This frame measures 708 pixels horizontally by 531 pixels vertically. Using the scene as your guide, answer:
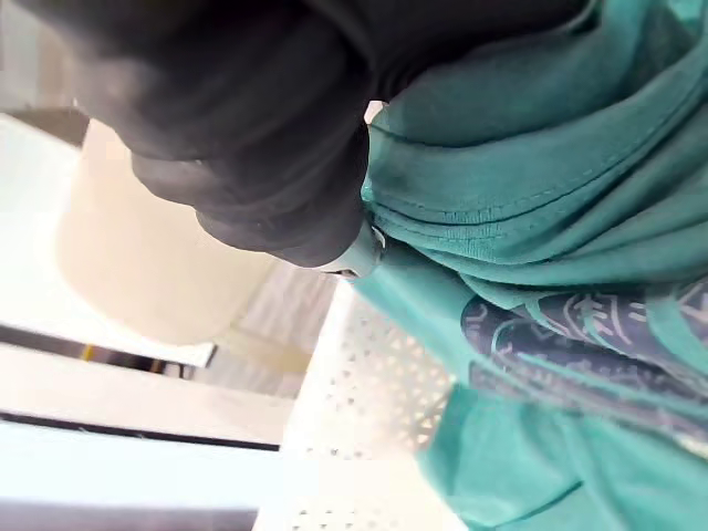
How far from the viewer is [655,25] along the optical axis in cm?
7.0

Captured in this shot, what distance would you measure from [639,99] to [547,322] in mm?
53

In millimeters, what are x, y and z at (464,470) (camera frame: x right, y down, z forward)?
(66, 108, 185)

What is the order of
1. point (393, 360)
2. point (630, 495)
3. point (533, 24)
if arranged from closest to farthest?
1. point (533, 24)
2. point (630, 495)
3. point (393, 360)

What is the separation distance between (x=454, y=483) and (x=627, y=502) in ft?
0.280

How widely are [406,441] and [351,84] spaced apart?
0.198 m

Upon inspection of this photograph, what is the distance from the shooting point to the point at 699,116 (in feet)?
0.214

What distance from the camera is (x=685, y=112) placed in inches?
2.58

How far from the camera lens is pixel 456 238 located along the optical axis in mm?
87

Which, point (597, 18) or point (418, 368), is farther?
point (418, 368)

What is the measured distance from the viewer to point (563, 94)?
0.071 meters

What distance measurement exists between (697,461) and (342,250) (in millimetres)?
140

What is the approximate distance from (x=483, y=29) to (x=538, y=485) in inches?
7.18

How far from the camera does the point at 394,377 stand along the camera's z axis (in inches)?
7.50

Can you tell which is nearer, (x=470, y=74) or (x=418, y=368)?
(x=470, y=74)

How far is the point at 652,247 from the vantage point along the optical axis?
0.069 metres

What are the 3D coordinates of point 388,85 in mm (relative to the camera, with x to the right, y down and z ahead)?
(10, -45, 78)

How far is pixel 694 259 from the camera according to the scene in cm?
6.4

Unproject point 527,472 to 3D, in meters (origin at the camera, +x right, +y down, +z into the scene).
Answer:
(0.087, 0.094, 0.159)

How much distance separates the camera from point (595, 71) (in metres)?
0.069

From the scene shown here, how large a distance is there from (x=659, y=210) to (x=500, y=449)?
0.146 m

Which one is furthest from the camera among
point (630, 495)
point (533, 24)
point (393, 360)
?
point (393, 360)
